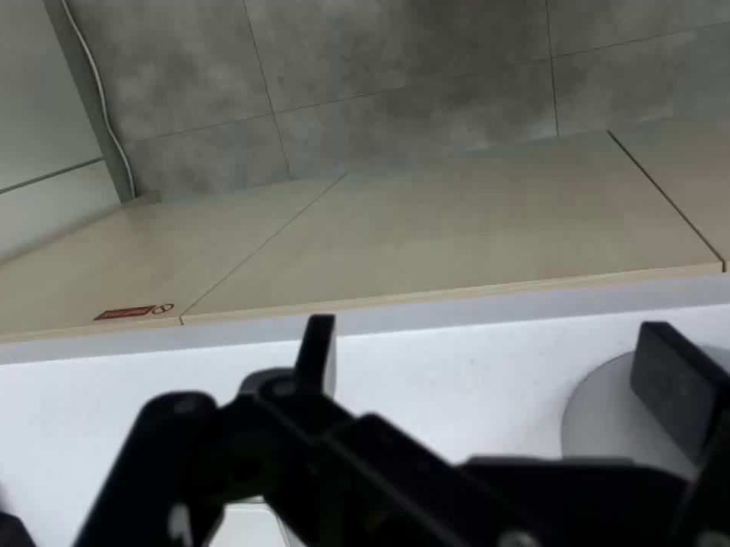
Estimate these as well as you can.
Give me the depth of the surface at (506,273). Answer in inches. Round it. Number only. 19
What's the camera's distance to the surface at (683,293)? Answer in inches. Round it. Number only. 14
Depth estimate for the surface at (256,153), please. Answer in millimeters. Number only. 1324
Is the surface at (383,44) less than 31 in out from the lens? no
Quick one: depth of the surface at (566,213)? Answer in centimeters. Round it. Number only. 59
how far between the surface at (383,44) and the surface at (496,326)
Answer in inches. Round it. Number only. 37
